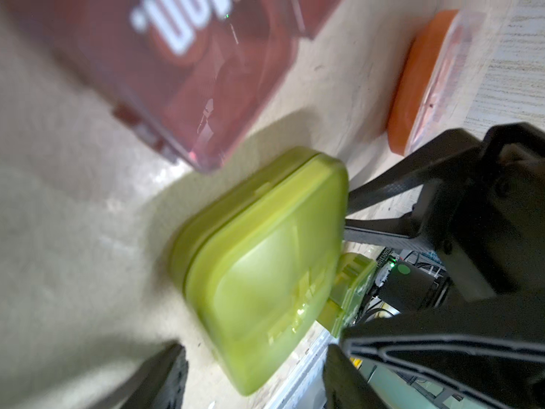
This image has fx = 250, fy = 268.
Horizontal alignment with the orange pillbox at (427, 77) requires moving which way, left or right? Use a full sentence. In this image, the orange pillbox at (427, 77) sits on the gripper's right.
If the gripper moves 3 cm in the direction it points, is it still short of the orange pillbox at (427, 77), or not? Yes.
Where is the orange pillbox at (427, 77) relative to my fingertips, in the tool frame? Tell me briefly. Go 8.6 cm right, 9.0 cm up and 7.7 cm forward.
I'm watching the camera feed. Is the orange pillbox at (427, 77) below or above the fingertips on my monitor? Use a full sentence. The orange pillbox at (427, 77) appears above the fingertips in the shot.
